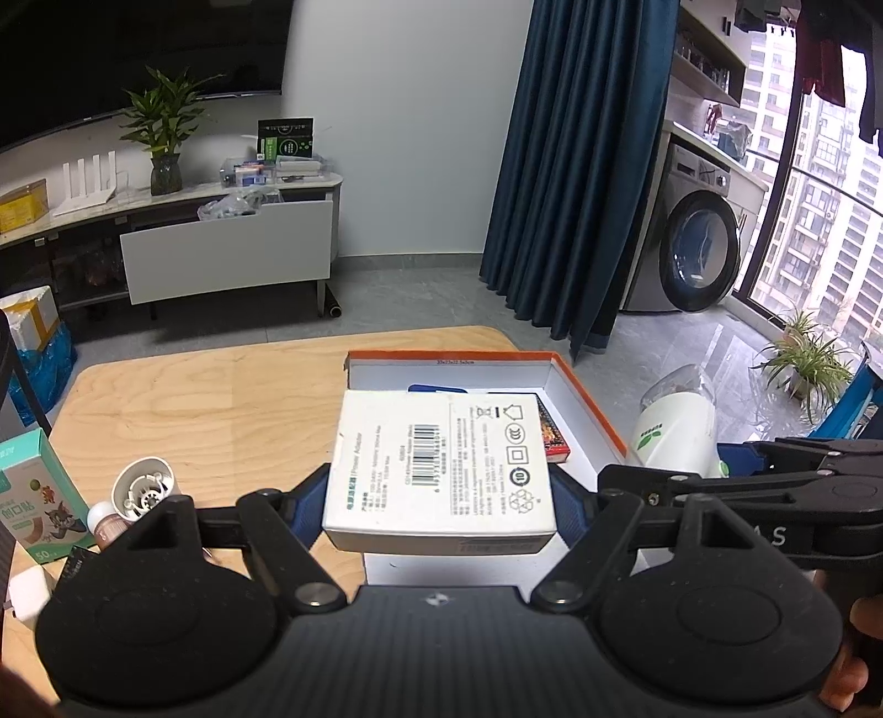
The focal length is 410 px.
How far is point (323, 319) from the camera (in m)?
1.318
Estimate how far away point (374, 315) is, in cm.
139.0
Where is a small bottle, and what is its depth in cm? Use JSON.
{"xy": [108, 522], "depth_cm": 20.8}
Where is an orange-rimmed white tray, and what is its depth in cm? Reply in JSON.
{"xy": [585, 398], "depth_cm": 39.7}
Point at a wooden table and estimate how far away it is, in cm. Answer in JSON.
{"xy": [221, 398], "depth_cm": 38.2}
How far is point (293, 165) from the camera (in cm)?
115.2
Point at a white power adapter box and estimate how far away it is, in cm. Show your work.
Pixel: (442, 464)
Endpoints: (330, 471), (549, 475)
Size in the image = √((549 − 330)² + (475 − 471)²) = 219 px
Real size ≈ 7.3 cm
Distance = focal length × real size / size in the image = 410 × 7.3 / 219 = 13.7 cm
